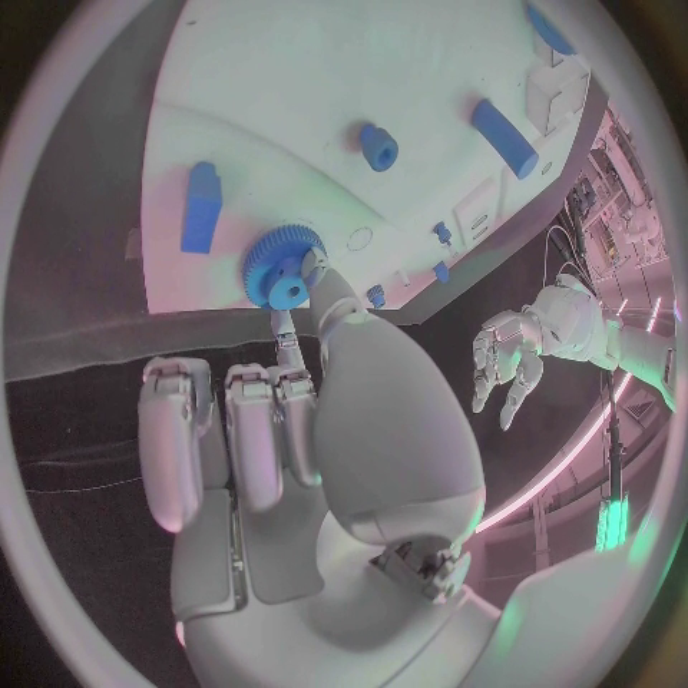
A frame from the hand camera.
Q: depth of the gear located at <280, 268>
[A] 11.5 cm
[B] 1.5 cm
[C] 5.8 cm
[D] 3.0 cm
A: A
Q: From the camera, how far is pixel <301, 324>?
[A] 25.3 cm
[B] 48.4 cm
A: A
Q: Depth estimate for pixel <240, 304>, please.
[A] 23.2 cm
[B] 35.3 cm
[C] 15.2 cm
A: C
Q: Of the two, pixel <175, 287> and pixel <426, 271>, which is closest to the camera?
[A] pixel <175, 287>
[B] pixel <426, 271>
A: A
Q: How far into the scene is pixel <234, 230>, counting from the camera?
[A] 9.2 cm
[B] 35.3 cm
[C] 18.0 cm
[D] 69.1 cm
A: A
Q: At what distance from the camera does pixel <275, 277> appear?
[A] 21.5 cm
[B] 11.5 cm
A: B
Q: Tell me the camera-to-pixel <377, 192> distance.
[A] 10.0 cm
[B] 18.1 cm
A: A
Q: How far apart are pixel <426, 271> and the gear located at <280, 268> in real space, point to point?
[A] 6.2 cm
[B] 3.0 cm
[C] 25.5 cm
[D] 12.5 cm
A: C
